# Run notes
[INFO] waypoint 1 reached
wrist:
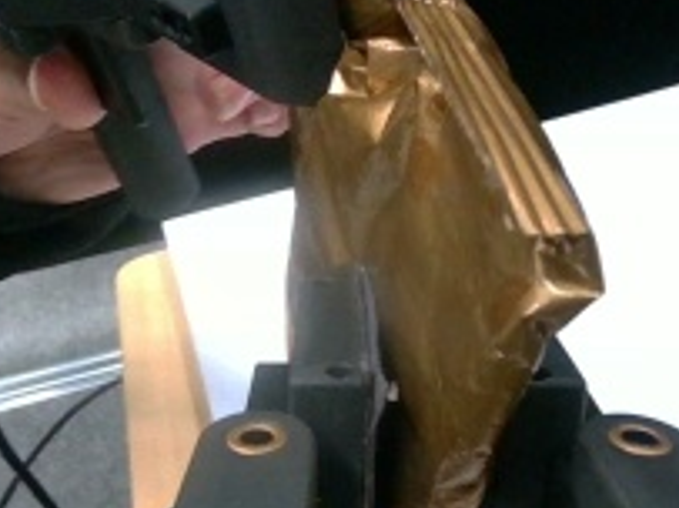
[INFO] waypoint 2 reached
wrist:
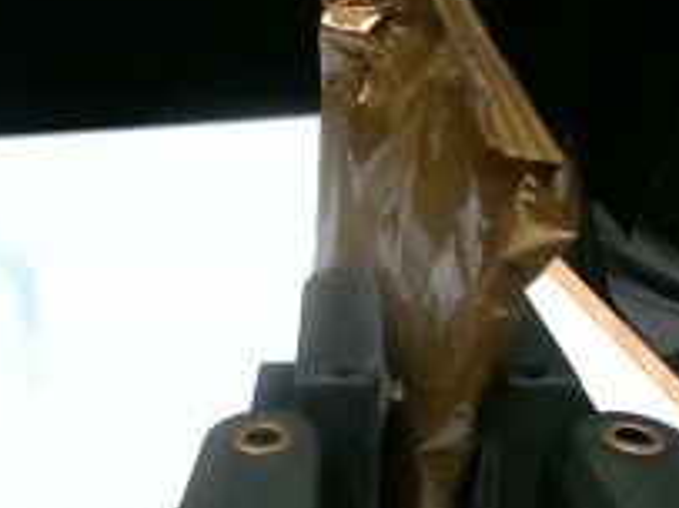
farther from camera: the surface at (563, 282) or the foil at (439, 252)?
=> the surface at (563, 282)
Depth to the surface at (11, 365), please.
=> approximately 41.9 cm
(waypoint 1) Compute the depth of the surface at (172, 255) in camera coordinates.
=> approximately 55.2 cm
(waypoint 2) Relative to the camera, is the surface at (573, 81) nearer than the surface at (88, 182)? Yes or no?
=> no
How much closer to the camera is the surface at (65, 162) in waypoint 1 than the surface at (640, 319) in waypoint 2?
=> 137.2 cm
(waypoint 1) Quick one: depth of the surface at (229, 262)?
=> approximately 53.5 cm
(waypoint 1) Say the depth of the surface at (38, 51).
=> approximately 15.2 cm
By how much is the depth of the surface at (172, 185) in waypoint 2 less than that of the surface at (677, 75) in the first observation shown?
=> 85.4 cm
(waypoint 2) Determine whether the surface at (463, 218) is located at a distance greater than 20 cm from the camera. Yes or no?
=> no
